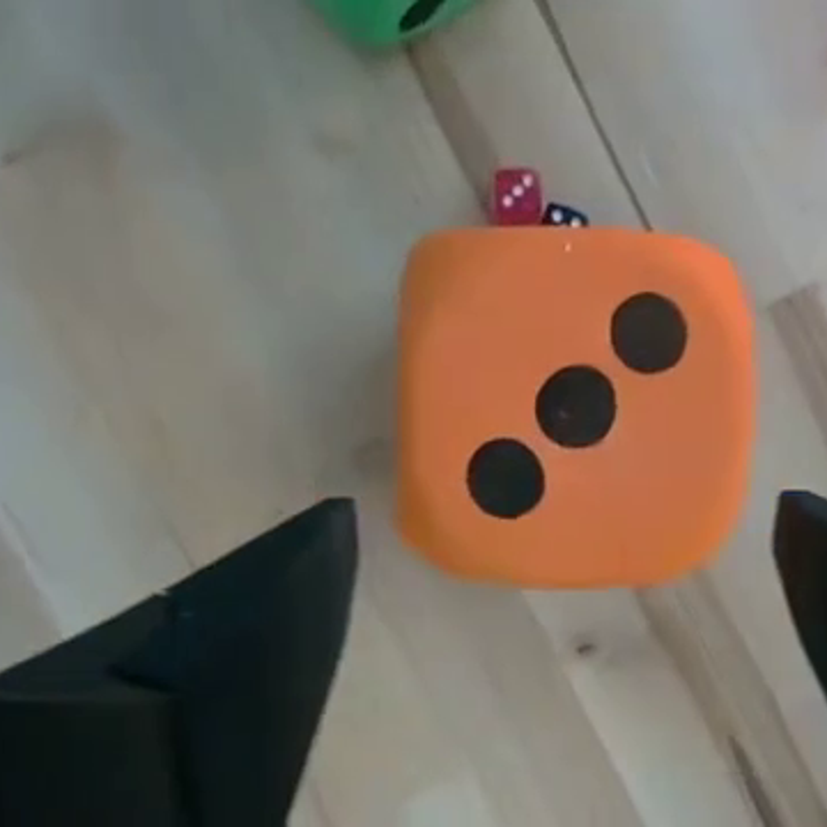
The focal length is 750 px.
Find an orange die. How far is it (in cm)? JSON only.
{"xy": [575, 329], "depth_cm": 15.9}
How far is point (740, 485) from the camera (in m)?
0.167
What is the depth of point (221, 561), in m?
0.083
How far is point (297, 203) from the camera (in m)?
0.228
